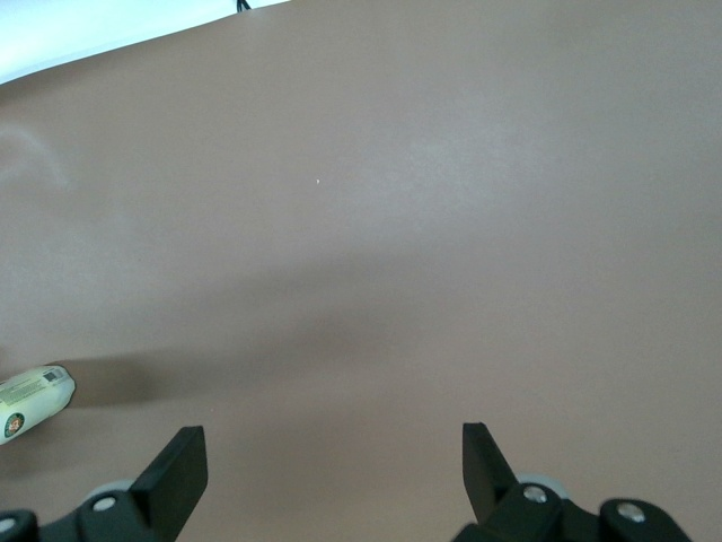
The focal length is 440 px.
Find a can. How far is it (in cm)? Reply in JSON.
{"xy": [33, 402], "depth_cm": 57.0}
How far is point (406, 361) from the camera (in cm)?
62.9
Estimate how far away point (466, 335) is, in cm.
62.1
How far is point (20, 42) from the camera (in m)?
0.57
